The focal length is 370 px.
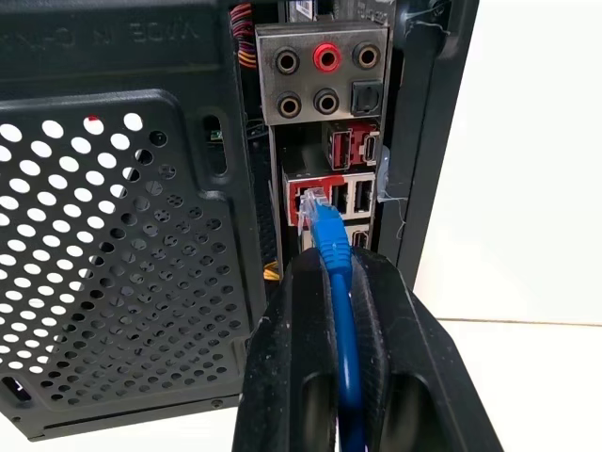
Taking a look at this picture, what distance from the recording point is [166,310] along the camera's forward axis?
0.535 feet

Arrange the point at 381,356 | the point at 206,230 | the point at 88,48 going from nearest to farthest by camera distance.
the point at 381,356, the point at 88,48, the point at 206,230

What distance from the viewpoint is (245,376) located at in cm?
6.0

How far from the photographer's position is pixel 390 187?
0.484 ft

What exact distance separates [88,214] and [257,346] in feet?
0.327

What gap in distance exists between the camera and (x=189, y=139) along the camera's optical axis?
123 mm

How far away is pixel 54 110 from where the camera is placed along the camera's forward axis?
10.9 centimetres

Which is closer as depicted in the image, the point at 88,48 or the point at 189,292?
the point at 88,48

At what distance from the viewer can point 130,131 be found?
117 millimetres

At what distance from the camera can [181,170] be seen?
0.128 metres

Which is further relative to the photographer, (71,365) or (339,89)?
(71,365)

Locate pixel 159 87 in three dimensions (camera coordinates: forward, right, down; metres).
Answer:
(0.111, -0.041, -0.042)

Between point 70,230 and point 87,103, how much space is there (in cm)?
5.0

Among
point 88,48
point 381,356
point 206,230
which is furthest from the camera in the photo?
point 206,230

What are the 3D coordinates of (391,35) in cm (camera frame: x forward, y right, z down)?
(11.5, 3.0, -6.0)

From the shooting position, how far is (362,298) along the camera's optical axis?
7.3cm

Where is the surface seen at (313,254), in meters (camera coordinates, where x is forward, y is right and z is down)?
(0.086, 0.004, 0.007)

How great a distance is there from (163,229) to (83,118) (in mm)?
47

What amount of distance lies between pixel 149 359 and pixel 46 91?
0.126 m

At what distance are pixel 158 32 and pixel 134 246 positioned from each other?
0.255 ft

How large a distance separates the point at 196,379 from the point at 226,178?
11.5 centimetres

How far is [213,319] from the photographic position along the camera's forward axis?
17.1cm

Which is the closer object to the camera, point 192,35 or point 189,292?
point 192,35
